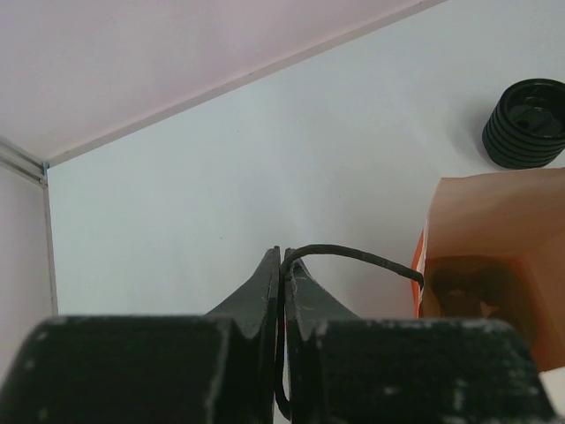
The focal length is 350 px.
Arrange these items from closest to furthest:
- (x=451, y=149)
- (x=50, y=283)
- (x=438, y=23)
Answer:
(x=451, y=149), (x=50, y=283), (x=438, y=23)

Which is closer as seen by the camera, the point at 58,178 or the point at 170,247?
the point at 170,247

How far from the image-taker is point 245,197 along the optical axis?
1.626 feet

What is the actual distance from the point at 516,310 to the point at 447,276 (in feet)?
0.233

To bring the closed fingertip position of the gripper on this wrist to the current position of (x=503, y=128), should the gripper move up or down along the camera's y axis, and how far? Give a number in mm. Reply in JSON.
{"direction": "up", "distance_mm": 118}

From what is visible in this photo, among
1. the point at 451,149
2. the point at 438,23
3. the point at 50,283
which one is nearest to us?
the point at 451,149

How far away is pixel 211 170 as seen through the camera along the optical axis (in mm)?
522

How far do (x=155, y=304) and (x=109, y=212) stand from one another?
17.0 cm

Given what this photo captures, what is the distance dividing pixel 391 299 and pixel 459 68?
1.188ft

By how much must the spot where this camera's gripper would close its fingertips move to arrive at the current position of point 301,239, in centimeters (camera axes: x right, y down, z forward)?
(2.3, 1.6, 31.0)

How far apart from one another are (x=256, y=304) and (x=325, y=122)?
0.466m

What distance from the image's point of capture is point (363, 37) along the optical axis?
0.564 metres

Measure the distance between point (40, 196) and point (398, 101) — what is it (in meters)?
0.594

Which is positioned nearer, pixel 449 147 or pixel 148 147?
pixel 449 147

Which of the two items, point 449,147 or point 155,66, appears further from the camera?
point 155,66

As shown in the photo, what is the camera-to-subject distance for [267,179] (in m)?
0.500

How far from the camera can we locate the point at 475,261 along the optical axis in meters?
0.360

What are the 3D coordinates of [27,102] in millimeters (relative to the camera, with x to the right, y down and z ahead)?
(-376, -163, 498)

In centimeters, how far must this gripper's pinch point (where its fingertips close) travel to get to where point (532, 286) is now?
31.6

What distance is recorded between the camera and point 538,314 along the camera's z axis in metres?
0.333

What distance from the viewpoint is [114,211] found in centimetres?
52.5

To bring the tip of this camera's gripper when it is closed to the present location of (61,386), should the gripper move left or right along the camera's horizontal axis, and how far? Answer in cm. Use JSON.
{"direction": "left", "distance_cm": 1.8}

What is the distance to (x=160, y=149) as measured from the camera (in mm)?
552

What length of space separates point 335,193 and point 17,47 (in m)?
0.449

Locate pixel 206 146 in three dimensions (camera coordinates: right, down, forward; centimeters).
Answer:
(-12.4, -10.7, 53.9)

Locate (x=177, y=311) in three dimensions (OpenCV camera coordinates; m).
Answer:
(-0.141, 0.127, 0.452)

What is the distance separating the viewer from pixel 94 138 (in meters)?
0.589
